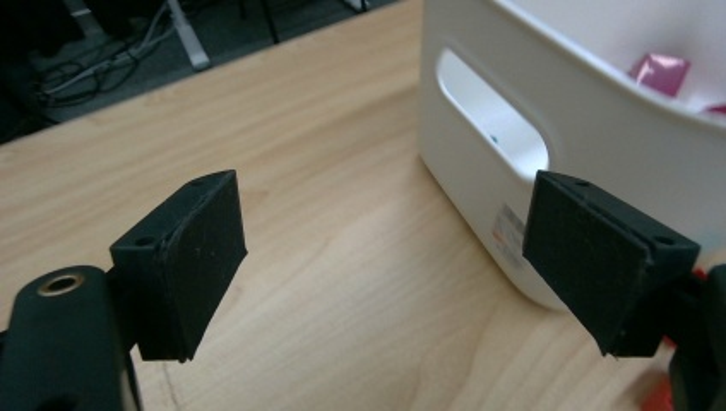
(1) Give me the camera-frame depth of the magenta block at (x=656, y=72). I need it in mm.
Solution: 295 mm
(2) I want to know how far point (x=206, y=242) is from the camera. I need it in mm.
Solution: 81 mm
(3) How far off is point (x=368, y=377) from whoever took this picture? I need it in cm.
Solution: 20 cm
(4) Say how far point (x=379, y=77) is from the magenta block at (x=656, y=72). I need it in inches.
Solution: 9 in
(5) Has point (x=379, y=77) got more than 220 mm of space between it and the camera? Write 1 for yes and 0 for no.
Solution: 1
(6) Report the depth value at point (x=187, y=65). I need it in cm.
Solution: 164 cm
